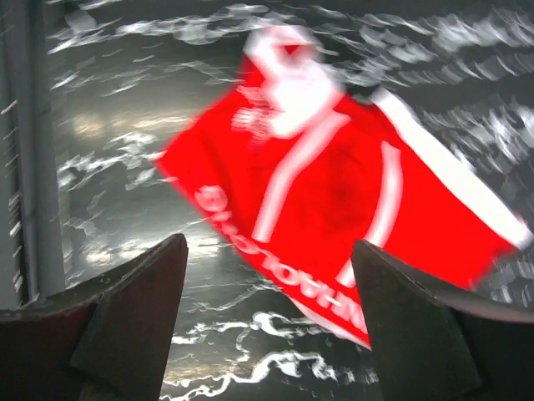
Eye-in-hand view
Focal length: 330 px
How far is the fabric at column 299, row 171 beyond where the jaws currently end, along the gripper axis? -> 12.9 cm
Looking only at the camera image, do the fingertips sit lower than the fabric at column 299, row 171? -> yes
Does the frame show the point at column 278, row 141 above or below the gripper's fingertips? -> above
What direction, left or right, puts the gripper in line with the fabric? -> right
